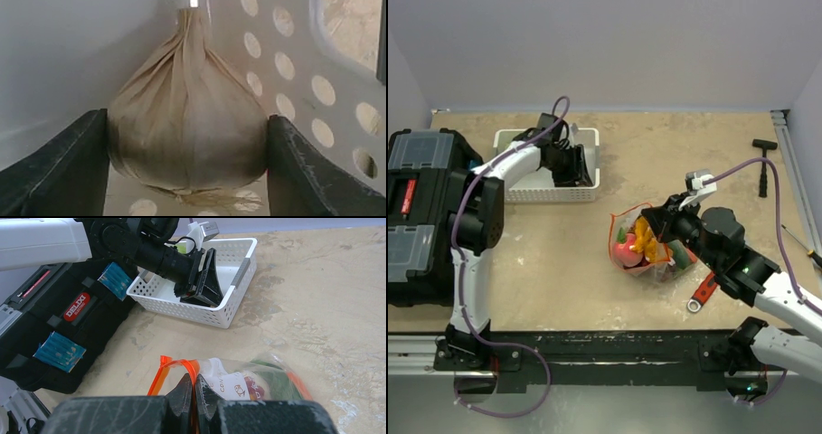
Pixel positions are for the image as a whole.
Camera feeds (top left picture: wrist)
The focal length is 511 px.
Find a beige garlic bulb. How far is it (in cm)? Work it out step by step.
Location: (184, 106)
Edge pixels: (112, 101), (266, 112)
Size in the image = √((266 − 112)² + (112 − 101)²) = 154 px
Actual size ≈ 4.2 cm
Distance from the camera = focal length × actual size / size in the image = 511 × 4.2 / 154 = 13.9 cm
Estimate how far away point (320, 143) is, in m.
0.137
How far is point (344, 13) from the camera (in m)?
0.209
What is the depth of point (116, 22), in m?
0.157
